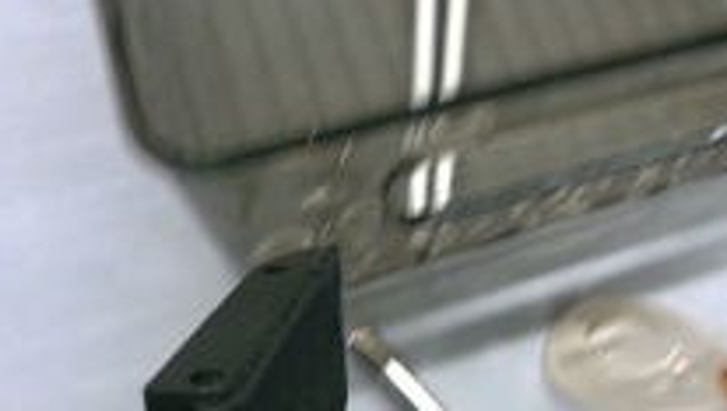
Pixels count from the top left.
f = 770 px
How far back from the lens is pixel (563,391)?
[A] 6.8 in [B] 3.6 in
[A] 6.8 in
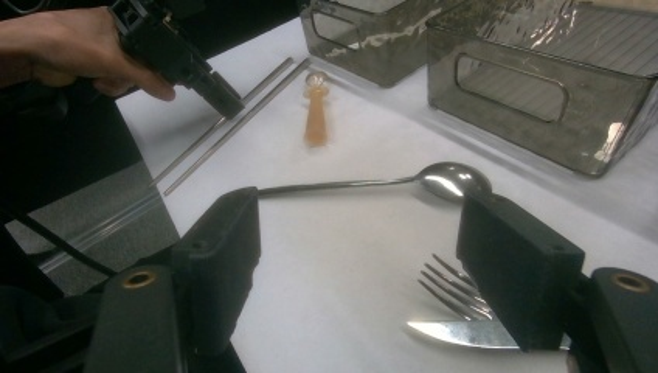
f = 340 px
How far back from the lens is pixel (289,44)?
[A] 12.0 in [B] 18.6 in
[B] 18.6 in
